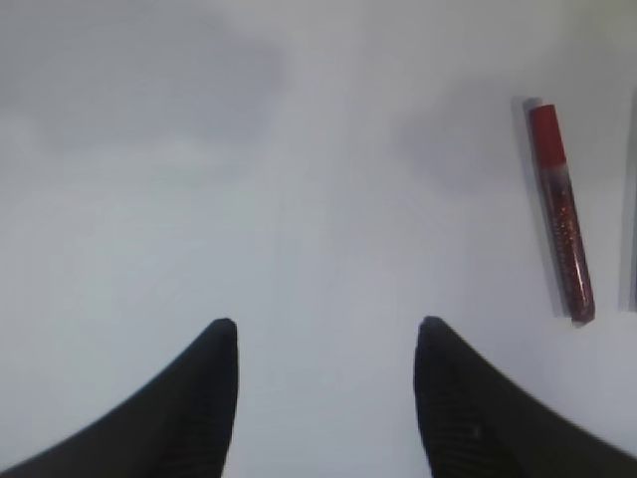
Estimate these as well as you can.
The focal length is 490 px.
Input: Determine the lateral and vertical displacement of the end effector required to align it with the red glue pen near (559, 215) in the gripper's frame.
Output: 129 millimeters right, 21 millimeters down.
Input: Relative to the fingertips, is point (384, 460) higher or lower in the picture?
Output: Lower.
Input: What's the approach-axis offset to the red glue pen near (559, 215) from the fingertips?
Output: 155 millimeters.
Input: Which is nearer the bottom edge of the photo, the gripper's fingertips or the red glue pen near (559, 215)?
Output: The gripper's fingertips.
